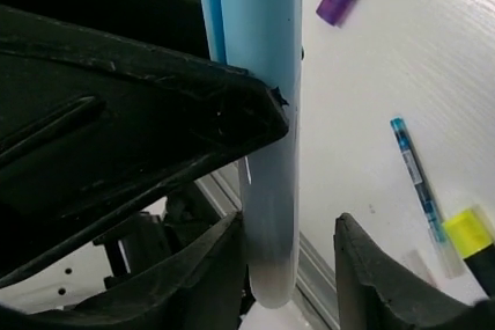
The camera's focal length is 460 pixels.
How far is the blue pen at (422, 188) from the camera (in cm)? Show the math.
Real size ≈ 14.1 cm
Edges: (395, 118), (456, 275)
Size in pixels = √((456 - 395)² + (275 - 118)²) = 168 px
Depth = focal length · real size / size in pixels = 460 · 14.1 / 168 = 38.6 cm
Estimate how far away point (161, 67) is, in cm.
8.4
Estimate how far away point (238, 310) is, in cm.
12.9
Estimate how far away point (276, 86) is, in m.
0.091
